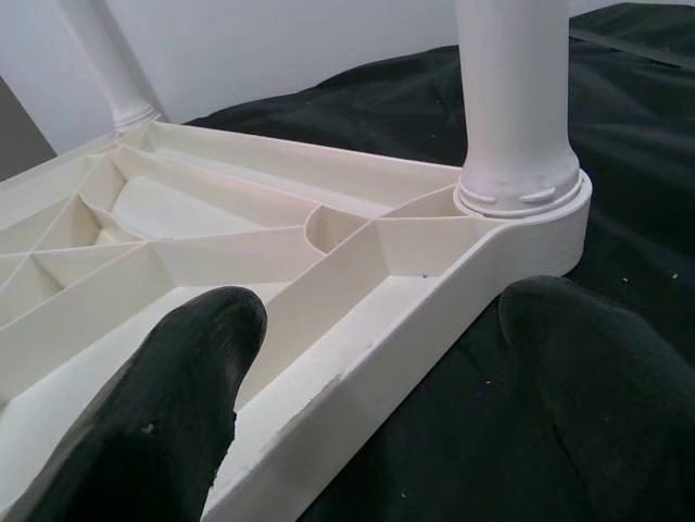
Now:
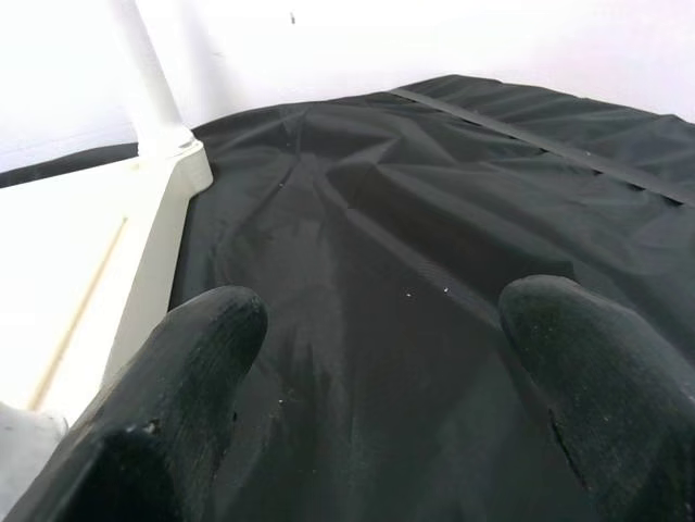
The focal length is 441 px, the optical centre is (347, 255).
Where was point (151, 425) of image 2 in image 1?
on the gripper
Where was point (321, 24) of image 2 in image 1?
out of view
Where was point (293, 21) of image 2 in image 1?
out of view
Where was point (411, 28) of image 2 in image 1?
out of view
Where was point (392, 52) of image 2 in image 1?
out of view
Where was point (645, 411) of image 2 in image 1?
on the gripper
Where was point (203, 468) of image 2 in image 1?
on the gripper
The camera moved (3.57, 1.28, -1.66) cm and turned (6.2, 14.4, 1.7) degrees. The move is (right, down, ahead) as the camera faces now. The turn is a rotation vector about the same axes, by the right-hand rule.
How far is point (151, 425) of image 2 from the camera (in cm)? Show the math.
Match in image 1: it moves with the camera, so can't triangulate
Estimated depth ≈ 5.9 cm
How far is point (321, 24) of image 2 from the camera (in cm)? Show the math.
Match in image 1: out of view, so can't triangulate
Estimated depth ≈ 48.6 cm
